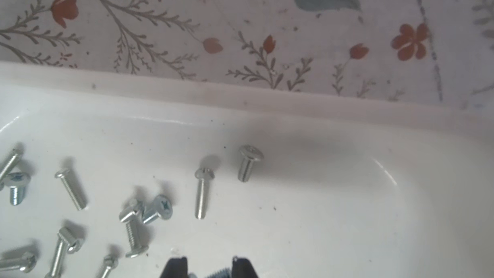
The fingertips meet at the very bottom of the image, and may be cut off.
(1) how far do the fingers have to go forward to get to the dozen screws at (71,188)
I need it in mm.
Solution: 52 mm
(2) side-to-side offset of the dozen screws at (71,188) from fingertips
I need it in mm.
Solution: left: 74 mm
